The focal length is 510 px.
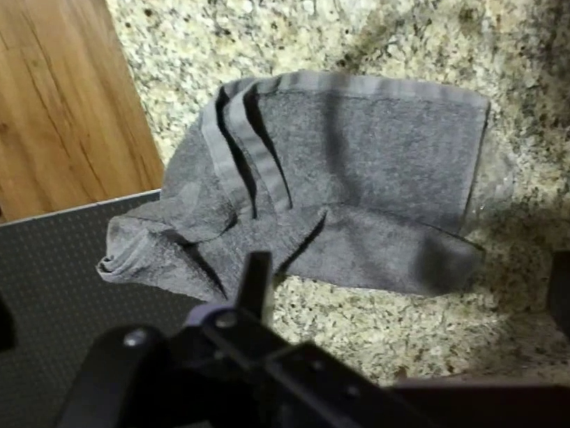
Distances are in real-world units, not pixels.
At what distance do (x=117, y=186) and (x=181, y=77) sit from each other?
1.026 metres

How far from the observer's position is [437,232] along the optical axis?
0.518m

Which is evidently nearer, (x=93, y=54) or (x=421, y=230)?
(x=421, y=230)

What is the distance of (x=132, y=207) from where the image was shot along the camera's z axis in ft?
4.785

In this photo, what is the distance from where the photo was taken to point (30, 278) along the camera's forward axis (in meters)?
1.523

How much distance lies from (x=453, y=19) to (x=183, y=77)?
0.850 feet

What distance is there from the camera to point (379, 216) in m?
0.491

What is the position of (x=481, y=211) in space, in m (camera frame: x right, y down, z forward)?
(0.217, -0.002, 0.550)

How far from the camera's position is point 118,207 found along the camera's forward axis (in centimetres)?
145.1

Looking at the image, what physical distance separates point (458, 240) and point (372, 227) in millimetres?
100

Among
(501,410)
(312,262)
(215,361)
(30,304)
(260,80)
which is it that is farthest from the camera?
(30,304)

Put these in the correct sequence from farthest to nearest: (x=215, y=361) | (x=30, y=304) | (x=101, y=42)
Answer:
(x=30, y=304) > (x=101, y=42) > (x=215, y=361)

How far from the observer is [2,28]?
128.9cm

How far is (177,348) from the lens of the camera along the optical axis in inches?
4.51

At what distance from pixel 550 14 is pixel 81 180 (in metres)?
1.267

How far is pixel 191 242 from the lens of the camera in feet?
1.663

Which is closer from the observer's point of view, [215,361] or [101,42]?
[215,361]

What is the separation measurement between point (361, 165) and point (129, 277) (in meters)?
0.246

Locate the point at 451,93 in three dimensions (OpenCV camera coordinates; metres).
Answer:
(0.157, -0.113, 0.474)

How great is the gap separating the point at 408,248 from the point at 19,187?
1.269 metres

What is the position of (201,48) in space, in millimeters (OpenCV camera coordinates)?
(-76, -154, 484)

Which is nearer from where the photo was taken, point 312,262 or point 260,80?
point 260,80

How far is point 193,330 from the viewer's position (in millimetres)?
117
